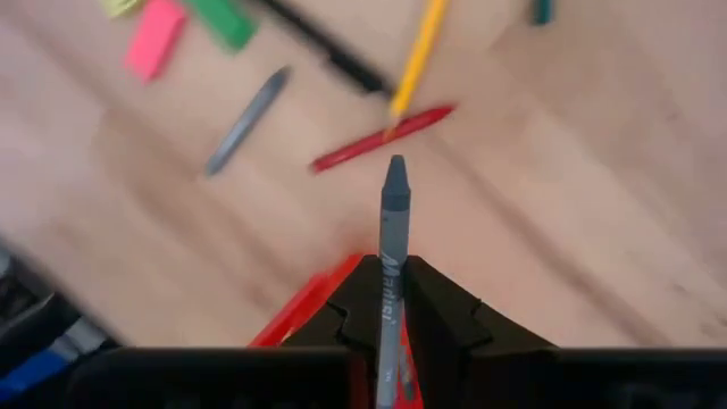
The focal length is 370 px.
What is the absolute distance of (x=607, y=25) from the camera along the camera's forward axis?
6.28 inches

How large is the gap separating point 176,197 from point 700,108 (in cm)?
30.0

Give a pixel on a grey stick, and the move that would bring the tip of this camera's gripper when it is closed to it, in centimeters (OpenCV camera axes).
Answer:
(244, 118), offset (-7.9, -7.2, 11.1)

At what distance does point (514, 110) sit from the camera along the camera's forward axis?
0.18 meters

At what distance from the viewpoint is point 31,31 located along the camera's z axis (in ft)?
0.80

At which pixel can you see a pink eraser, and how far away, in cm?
(155, 55), 21.9 cm

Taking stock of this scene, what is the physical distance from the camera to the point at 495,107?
7.22 inches

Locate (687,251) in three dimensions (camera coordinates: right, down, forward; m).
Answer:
(0.165, 0.022, 0.183)

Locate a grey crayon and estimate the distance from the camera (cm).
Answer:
[394,216], 9.8 cm

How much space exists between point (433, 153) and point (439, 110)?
24 mm

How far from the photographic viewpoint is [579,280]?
0.20m

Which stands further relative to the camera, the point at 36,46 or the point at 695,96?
the point at 36,46

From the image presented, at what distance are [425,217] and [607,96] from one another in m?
0.11

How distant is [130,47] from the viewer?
227 millimetres

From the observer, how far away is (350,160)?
0.705 feet

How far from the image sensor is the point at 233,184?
0.24 m

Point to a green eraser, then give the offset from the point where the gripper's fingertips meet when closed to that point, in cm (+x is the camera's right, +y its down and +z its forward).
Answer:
(222, 22), offset (-8.6, -12.1, 9.3)

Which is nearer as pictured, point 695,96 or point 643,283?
point 695,96

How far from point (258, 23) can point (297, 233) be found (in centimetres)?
12.6

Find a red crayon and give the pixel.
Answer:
[381, 136]

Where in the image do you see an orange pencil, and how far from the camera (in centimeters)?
(420,51), 17.7 centimeters

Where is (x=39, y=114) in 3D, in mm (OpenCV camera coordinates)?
(-235, -69, 267)

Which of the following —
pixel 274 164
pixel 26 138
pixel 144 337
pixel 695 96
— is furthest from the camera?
pixel 144 337
